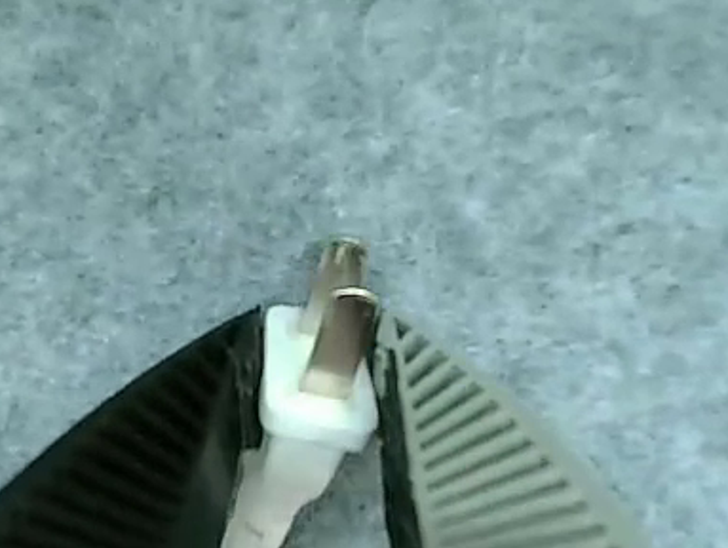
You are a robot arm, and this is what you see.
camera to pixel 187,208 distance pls 11.5 centimeters
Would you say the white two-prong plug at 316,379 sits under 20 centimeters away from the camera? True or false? true
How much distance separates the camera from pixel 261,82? 10.8 centimeters
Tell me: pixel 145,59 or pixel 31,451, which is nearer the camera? pixel 145,59
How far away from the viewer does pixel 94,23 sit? 10.5 centimeters
